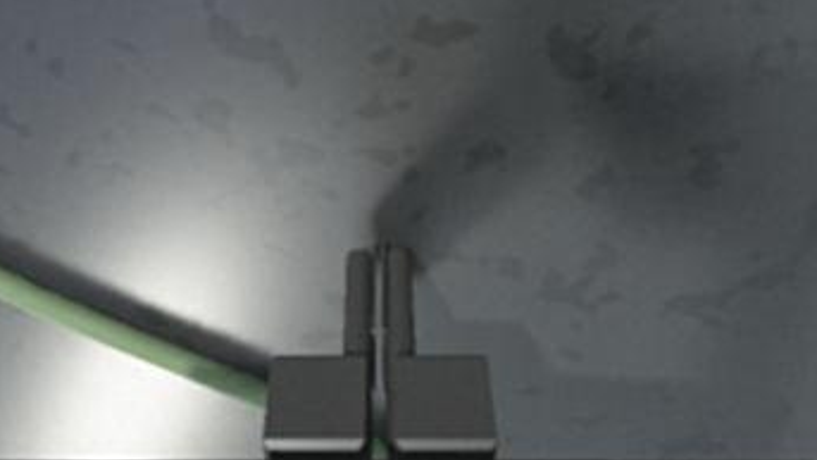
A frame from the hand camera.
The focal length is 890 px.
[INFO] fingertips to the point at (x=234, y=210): 3.1cm
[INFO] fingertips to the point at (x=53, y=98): 6.9cm
